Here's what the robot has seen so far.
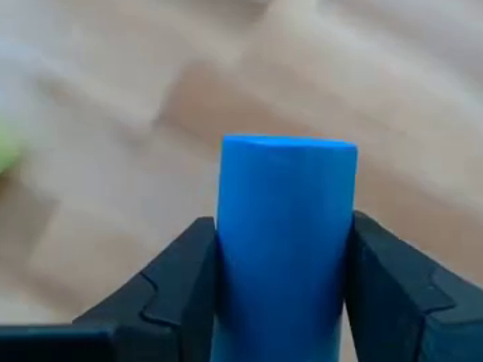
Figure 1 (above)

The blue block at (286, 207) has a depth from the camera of 8.8 cm.
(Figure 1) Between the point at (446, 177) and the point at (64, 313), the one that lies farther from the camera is the point at (446, 177).
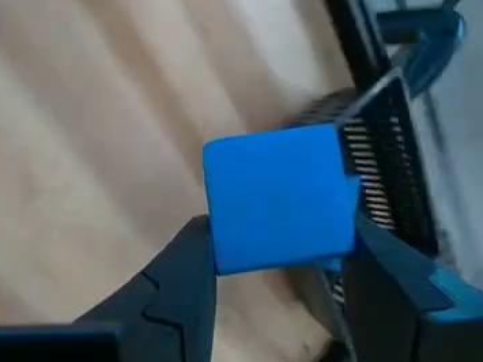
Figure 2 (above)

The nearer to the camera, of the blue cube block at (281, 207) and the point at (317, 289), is the blue cube block at (281, 207).
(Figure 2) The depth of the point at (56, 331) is 3.7 cm.
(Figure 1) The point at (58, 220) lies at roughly 18.2 cm from the camera.
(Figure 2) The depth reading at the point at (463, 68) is 226.4 cm.
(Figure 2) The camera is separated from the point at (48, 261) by 20.3 cm.
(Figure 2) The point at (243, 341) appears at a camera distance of 29.4 cm.
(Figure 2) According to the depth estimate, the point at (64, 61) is 19.0 cm from the camera.
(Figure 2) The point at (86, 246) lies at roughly 21.3 cm from the camera.
